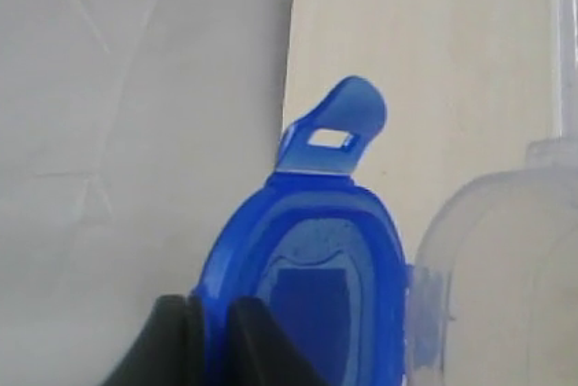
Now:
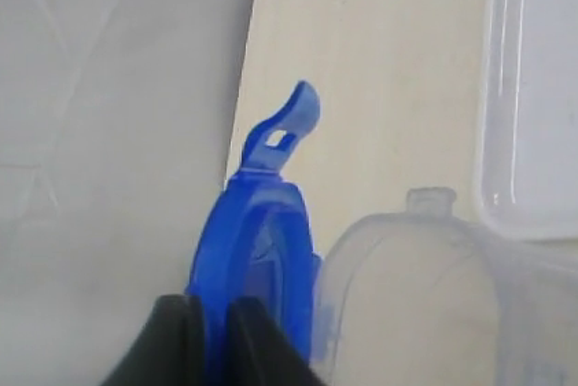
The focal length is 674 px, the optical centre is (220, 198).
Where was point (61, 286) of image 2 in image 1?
[118, 291]
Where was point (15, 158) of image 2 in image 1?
[66, 165]
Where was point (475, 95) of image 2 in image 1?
[547, 61]
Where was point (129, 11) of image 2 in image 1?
[170, 11]
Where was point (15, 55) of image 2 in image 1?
[60, 63]
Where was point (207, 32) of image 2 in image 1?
[249, 26]
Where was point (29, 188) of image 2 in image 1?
[81, 195]
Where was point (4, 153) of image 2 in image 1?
[55, 161]
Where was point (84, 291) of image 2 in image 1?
[141, 296]
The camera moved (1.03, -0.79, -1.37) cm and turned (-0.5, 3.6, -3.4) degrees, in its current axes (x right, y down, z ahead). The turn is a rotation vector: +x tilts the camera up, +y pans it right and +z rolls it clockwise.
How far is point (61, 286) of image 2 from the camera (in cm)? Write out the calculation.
Match in image 1: (118, 291)
Lens distortion: small
With the camera's turn undone = (118, 291) rotated by (0.5, -3.6, 3.4) degrees = (69, 279)
Disparity in x = 69 − 61 = 8 px, too small to triangulate
Depth by eye ≈ 60.3 cm
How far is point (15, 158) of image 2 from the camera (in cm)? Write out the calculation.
Match in image 1: (66, 165)
Lens distortion: small
With the camera's turn undone = (66, 165) rotated by (0.5, -3.6, 3.4) degrees = (23, 148)
Disparity in y = 148 − 158 = -10 px
Pixels from centre = 148 − 198 = -50 px
Depth = (focal length × move down − pixels from centre × move ahead) / disparity = (674 × (-0.79) − (-50) × (-1.37)) / (-10) = (-532.46 − 68.5) / (-10) = -600.96 / (-10) = 60.1 cm
